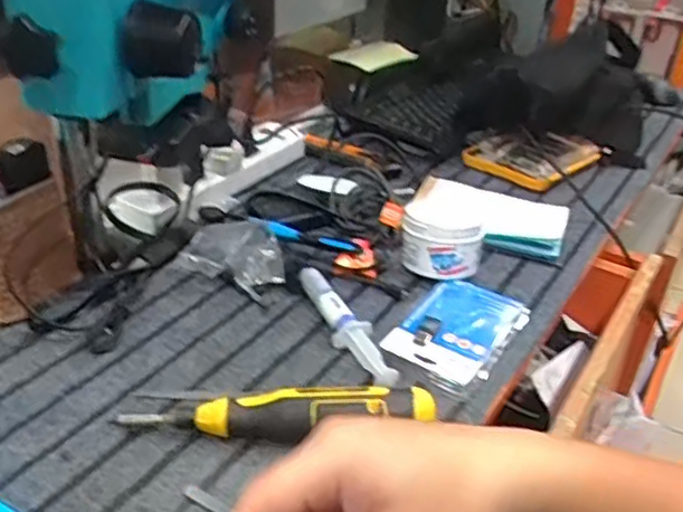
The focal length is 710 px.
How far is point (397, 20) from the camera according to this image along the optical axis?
1179mm

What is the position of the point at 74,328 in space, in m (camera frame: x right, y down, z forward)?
(-0.222, 0.060, 0.588)

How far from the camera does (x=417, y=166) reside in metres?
0.88

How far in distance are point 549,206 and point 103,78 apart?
21.53 inches

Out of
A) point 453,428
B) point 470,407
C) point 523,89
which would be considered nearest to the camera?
point 453,428

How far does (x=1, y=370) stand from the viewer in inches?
21.70

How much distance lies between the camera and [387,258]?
0.70 meters

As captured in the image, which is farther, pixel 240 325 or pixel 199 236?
pixel 199 236

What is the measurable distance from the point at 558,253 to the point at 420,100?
15.11 inches

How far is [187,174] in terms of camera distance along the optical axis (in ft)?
2.53

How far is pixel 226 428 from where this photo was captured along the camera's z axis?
0.49 m

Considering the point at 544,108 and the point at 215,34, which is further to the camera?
the point at 544,108

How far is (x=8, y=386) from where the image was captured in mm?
537

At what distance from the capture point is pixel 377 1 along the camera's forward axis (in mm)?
1318

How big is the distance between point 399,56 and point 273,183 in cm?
32.6

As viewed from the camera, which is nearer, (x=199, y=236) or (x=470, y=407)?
(x=470, y=407)

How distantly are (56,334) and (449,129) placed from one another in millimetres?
573

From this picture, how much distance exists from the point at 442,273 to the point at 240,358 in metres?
0.21

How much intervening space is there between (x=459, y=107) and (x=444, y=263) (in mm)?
428

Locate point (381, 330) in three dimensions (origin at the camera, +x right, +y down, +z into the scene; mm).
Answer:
(37, 68, 642)

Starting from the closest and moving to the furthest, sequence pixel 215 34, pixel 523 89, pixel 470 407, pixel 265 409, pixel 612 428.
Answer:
pixel 265 409, pixel 470 407, pixel 215 34, pixel 523 89, pixel 612 428

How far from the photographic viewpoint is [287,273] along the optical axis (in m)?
0.67

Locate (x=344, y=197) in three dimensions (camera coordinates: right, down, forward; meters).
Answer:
(0.004, -0.065, 0.777)
